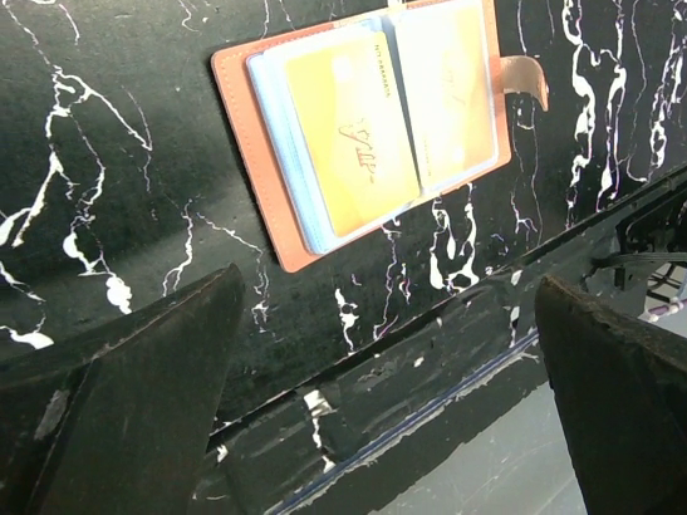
Prompt: Measured only along the gripper's pointing direction, how far away from the fingertips is the orange credit card near 344,91? Tell me briefly.
Response: Around 105 millimeters forward.

Prompt: Is the orange credit card near 344,91 sitting left or right of the fingertips? Answer in a sentence.
Response: The answer is left.

